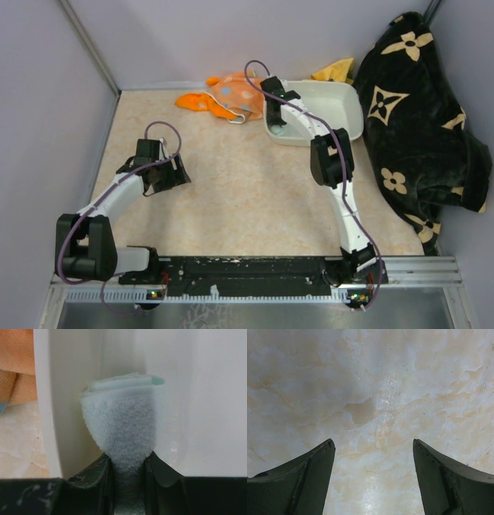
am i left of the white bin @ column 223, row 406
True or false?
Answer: true
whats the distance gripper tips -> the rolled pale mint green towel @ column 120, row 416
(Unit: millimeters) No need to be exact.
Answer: approximately 56 mm
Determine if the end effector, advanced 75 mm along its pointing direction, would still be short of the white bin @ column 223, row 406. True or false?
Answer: false
